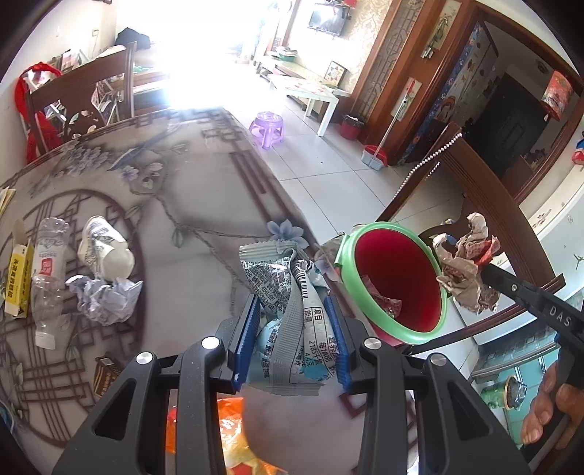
Quick one: depth of pixel x=363, y=192 (centimeters)? Number only.
Answer:
169.8
So how far is the crushed paper cup near x=106, y=249 from the orange snack bag near x=226, y=431 (centimeters)? Number only.
Answer:
22.5
What distance separates the table near x=204, y=205 from the camera (centimeters)? Number only.
Answer:
31.2
Depth-wise, which is further back, the trash bin near x=394, y=333 or the orange snack bag near x=226, y=431?
Answer:
trash bin
Next: depth of pixel x=407, y=349 minus depth of the crushed paper cup near x=106, y=249. Report lengths in centimeters. Number only.
Answer:
28.3
is pixel x=157, y=157 closer than 20 centimetres to the camera
Answer:
no
Determine whether pixel x=426, y=166 or pixel x=479, y=257 is closer to the camera.
Answer:
pixel x=479, y=257
